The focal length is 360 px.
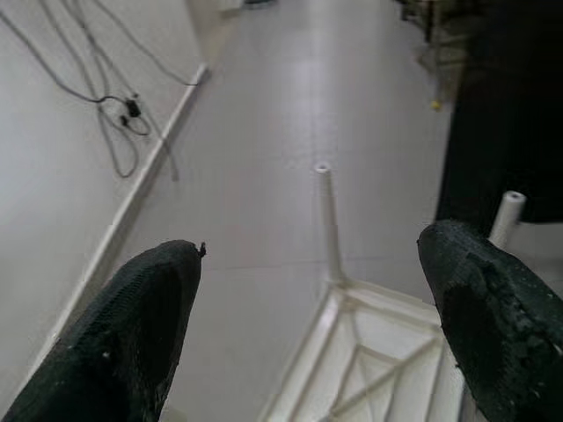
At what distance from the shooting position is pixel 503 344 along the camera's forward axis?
0.213 feet

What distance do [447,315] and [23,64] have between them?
1123 mm

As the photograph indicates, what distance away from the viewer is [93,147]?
1132mm

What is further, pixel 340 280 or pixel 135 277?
pixel 340 280

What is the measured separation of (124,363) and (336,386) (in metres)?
0.79

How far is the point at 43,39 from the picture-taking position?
3.107 feet

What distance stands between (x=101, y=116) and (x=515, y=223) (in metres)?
1.19

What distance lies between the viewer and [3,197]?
0.82 metres

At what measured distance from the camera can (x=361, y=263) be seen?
3.256ft

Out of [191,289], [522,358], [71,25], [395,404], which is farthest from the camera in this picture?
[71,25]

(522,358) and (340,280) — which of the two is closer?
(522,358)

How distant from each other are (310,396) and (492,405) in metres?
0.77

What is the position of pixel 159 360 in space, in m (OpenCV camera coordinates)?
(-0.026, 0.031, 0.074)

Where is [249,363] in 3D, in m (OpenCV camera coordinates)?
(-0.081, 0.363, 0.852)

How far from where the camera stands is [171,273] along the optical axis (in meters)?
0.08

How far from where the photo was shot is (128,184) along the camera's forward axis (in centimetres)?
131.3

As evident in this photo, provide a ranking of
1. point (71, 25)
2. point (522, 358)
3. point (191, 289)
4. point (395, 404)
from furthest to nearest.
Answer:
1. point (71, 25)
2. point (395, 404)
3. point (191, 289)
4. point (522, 358)

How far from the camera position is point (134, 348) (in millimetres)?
66

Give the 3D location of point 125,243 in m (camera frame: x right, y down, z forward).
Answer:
(-0.547, 0.110, 1.234)

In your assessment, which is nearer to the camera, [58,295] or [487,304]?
[487,304]

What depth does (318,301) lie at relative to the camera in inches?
36.95

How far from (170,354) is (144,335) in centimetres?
1.3

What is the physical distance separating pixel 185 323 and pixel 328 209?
2.244 feet
